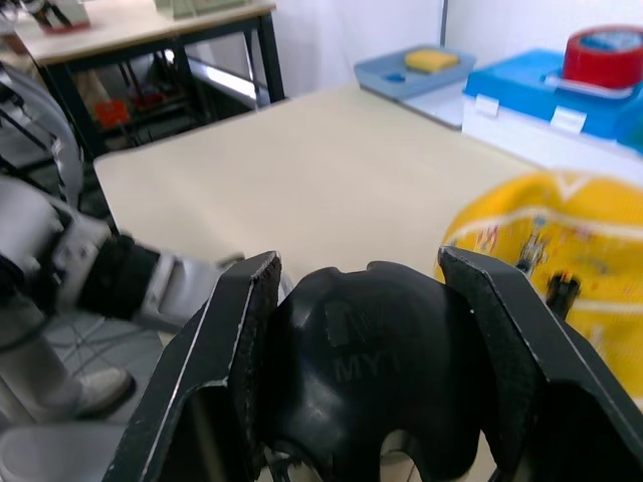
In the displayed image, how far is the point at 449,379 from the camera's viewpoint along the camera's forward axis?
68mm

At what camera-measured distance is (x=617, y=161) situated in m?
0.47

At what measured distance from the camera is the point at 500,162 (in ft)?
1.91

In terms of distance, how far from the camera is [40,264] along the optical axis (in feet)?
0.83

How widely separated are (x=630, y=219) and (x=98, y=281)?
0.36 meters

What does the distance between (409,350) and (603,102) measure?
0.59m

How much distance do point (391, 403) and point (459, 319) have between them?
0.074 feet

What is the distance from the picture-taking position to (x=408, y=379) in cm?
6.7

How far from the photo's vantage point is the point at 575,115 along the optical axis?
49.6cm

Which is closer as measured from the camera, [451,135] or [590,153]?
[590,153]

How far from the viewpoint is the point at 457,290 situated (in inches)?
3.42

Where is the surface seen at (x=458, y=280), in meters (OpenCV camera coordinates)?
(0.031, 0.010, 0.087)

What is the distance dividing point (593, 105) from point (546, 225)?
12.93 inches

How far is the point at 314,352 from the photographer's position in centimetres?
7.0

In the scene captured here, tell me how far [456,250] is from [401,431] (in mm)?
45

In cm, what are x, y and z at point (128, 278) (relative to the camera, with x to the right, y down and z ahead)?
(-13.6, 3.0, 27.7)

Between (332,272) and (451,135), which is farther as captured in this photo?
(451,135)

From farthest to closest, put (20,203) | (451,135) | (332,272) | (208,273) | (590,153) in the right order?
(451,135) → (590,153) → (208,273) → (20,203) → (332,272)

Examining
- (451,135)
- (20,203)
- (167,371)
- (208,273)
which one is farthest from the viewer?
(451,135)

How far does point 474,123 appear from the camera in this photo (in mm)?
627

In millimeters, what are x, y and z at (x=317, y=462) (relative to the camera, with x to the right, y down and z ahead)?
(0, 37, 63)

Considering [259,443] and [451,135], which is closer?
[259,443]
